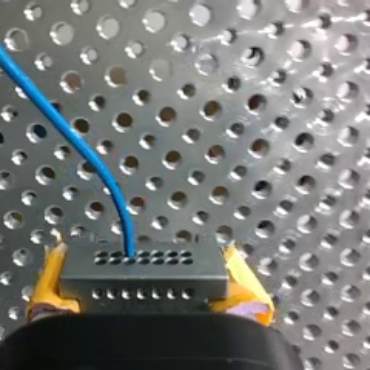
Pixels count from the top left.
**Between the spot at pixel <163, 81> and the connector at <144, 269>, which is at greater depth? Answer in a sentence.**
Seen from the camera, of the spot at pixel <163, 81> and the connector at <144, 269> the further one is the spot at pixel <163, 81>.

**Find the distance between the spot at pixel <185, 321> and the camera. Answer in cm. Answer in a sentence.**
The distance between the lens and the spot at pixel <185, 321> is 8.6 cm.

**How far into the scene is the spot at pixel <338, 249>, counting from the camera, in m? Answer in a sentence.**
Measured from the camera, the spot at pixel <338, 249> is 0.238 m away.

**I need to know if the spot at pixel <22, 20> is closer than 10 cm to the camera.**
No

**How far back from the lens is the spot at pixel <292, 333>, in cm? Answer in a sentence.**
Along the camera's viewing axis, the spot at pixel <292, 333> is 24.9 cm out.

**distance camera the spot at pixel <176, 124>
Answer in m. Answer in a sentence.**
In camera coordinates, the spot at pixel <176, 124> has a depth of 0.213 m.

